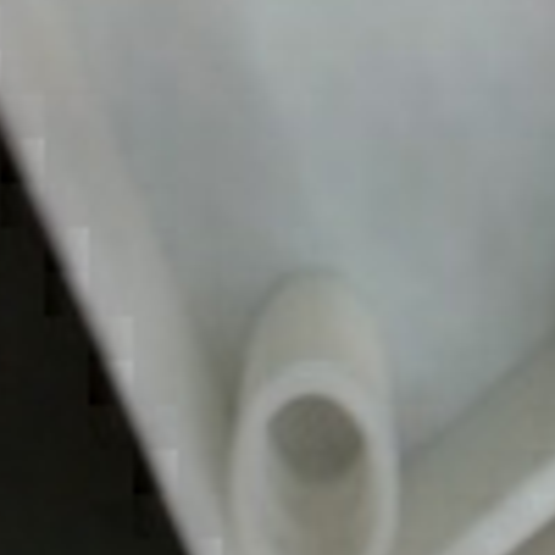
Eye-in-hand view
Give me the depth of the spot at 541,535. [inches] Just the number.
7.1

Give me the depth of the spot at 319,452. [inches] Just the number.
7.5

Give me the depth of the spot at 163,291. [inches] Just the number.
7.2

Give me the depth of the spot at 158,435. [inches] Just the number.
6.7

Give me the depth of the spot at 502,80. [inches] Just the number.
6.9

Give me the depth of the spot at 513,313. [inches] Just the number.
7.3

